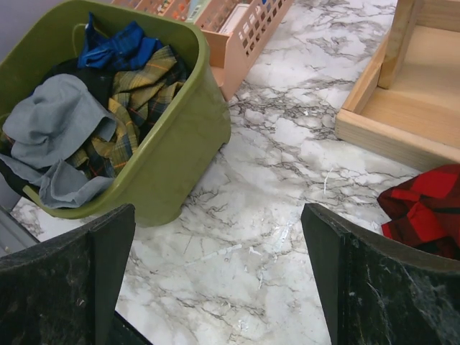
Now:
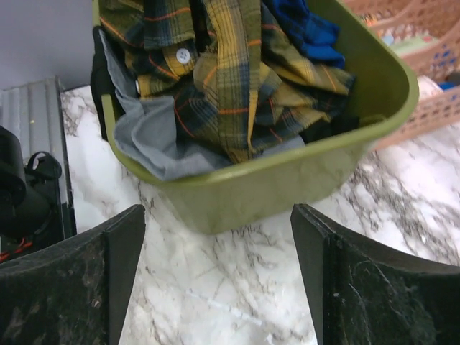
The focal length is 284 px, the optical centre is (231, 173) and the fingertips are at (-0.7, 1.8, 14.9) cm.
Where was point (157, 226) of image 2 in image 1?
[139, 242]
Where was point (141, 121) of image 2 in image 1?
[52, 184]
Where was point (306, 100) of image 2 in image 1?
[158, 85]
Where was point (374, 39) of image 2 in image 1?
[164, 20]
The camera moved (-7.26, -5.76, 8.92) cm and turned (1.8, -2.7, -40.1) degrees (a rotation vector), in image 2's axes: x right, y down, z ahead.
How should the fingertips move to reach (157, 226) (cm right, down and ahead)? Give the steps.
In image 1: (139, 242)
Lens distortion: small
With the camera's turn undone = (139, 242) rotated by (-1.8, 2.7, 40.1) degrees = (127, 179)
Shift in y = 179 − 226 = -47 px
Pixels from centre = 179 − 173 = 6 px
Depth = (focal length × move down − pixels from centre × move ahead) ÷ shift = (284 × (-5.76) − 6 × 8.92) ÷ (-47) = (-1635.84 − 53.52) ÷ (-47) = -1689.36 ÷ (-47) = 35.9 cm
Right of the camera = (x − centre x) × depth ÷ focal length = (157 − 231) × 35.9 ÷ 284 = -9.4 cm
Down from the camera = (y − centre y) × depth ÷ focal length = (226 − 173) × 35.9 ÷ 284 = 6.7 cm
Offset = (right, down, depth) − fingertips = (-9.4, 6.7, 35.9) − (-0.7, 1.8, 14.9) = (-8.7, 4.9, 21.0) cm
If I closed now, would that point be between the fingertips? no
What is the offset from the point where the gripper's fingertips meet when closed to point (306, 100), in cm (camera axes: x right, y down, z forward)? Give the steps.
In image 1: (158, 85)
Lens distortion: small
With the camera's turn undone = (158, 85) rotated by (-1.8, 2.7, 40.1) degrees = (241, 73)
Shift in x = 241 − 306 = -65 px
Pixels from centre = 241 − 231 = 10 px
Depth = (focal length × move right − pixels from centre × move ahead) ÷ shift = (284 × (-7.26) − 10 × 8.92) ÷ (-65) = (-2061.84 − 89.2) ÷ (-65) = -2151.04 ÷ (-65) = 33.1 cm
Right of the camera = (x − centre x) × depth ÷ focal length = (306 − 231) × 33.1 ÷ 284 = 8.7 cm
Down from the camera = (y − centre y) × depth ÷ focal length = (100 − 173) × 33.1 ÷ 284 = -8.5 cm
Offset = (right, down, depth) − fingertips = (8.7, -8.5, 33.1) − (-0.7, 1.8, 14.9) = (9.4, -10.3, 18.2) cm
If I closed now, would that point be between the fingertips? no
